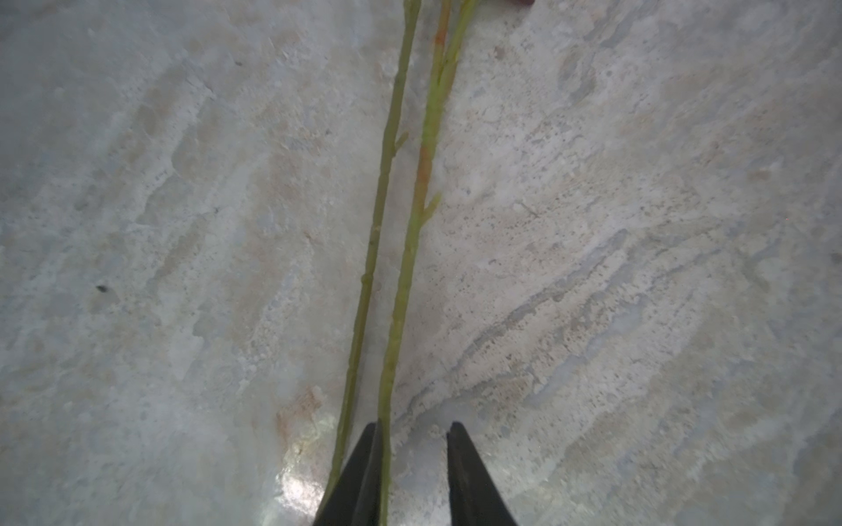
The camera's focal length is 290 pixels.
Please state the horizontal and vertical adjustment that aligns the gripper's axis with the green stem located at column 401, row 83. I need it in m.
left: 0.004 m, up: 0.099 m
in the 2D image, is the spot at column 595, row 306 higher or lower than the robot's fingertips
higher
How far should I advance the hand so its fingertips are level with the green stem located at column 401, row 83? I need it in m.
0.092 m
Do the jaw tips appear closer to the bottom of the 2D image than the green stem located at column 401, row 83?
yes
